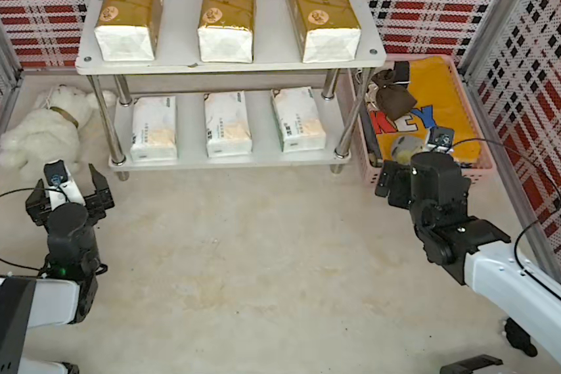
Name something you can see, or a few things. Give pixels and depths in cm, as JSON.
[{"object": "brown plush toy in basket", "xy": [394, 100], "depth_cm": 104.4}]
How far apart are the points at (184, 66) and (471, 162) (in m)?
0.647
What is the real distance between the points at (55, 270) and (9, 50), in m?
0.713
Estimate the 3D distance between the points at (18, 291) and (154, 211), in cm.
50.7
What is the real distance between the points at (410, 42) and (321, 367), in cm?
80.7
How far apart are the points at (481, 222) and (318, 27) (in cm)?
34.5
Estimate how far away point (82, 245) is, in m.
0.705
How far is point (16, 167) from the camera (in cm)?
101.9
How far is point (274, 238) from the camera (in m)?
0.954
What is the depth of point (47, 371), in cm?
61.4
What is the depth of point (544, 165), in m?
1.002
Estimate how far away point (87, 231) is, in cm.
70.3
